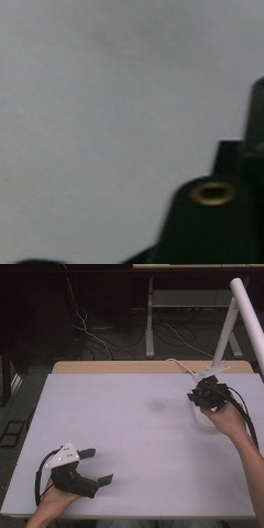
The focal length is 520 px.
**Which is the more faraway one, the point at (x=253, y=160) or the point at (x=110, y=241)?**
point at (x=110, y=241)

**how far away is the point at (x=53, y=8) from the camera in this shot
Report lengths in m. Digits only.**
0.238

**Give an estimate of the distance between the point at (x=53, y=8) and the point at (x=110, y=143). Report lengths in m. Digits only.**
0.069

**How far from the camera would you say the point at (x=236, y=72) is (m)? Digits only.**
0.219

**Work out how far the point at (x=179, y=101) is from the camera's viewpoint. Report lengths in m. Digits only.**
0.217

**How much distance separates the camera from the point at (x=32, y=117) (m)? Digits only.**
0.220

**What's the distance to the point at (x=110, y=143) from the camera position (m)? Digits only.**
0.213

